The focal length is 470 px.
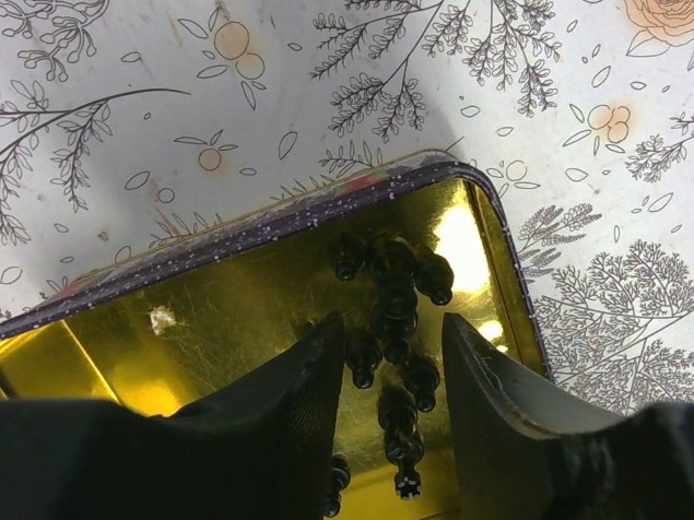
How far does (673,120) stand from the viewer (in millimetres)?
169

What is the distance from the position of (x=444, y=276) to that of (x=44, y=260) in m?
0.16

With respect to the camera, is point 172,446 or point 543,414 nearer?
point 172,446

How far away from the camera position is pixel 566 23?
16.1cm

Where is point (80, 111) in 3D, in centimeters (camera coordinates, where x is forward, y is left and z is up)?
(17.9, 9.5, 5.3)

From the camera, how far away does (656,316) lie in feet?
0.64

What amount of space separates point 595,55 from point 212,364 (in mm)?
193

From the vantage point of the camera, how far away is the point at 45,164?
18.6 centimetres

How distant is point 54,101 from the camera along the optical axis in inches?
7.02

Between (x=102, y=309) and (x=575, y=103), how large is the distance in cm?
20.1

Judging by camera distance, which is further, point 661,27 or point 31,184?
point 31,184

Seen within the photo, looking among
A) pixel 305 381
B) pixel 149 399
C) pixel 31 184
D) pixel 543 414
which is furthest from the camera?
pixel 149 399

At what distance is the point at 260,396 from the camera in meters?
0.08

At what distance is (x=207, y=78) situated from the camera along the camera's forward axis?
0.569ft

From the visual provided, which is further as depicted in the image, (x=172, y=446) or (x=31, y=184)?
(x=31, y=184)

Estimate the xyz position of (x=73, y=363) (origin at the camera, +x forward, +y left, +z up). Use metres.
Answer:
(0.197, 0.107, -0.041)

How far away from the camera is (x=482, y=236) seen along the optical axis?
184 mm

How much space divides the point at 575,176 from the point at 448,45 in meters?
0.07

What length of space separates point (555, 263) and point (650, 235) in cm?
4.1

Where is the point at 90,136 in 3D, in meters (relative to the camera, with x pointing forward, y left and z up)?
(0.182, 0.092, 0.045)

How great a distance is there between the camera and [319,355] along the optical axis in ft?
0.35

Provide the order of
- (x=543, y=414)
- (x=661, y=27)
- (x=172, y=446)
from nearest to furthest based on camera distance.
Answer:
(x=172, y=446), (x=543, y=414), (x=661, y=27)

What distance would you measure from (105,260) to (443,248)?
0.13 metres
